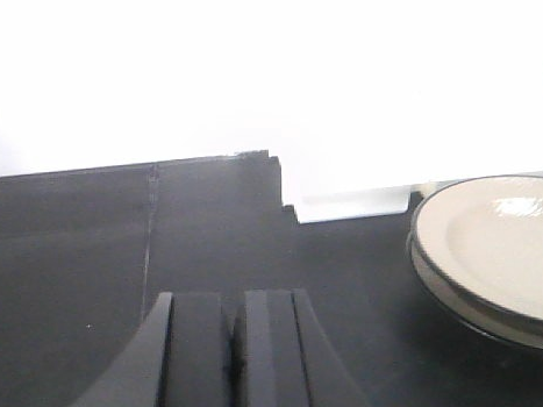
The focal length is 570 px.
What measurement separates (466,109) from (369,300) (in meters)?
0.40

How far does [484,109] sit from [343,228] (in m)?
0.29

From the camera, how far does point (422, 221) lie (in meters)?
0.56

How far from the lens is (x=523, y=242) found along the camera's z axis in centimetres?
56.3

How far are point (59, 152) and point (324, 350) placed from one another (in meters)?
0.80

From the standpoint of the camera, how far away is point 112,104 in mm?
802

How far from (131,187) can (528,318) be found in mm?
525

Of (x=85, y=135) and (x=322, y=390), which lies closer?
(x=322, y=390)

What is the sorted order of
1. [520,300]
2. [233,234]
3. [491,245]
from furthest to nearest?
[233,234] > [491,245] > [520,300]

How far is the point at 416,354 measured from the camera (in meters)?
0.51

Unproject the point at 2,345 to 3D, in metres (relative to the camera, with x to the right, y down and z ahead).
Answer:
(-0.255, 0.136, 0.538)

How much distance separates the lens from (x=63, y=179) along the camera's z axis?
818 millimetres

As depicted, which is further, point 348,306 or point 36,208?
point 36,208

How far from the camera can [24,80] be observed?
0.77 m

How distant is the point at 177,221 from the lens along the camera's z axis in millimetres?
708

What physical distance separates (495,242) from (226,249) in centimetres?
27.8

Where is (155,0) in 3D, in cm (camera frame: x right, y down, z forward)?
(-15.2, -26.6, 73.9)

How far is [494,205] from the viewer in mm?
598

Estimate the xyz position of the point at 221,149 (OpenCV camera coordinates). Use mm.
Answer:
(-76, -82, 863)

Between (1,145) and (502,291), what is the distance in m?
0.68

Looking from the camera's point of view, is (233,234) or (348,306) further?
(233,234)

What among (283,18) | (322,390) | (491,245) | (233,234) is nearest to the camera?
(322,390)

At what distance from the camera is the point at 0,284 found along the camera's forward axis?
0.62 m
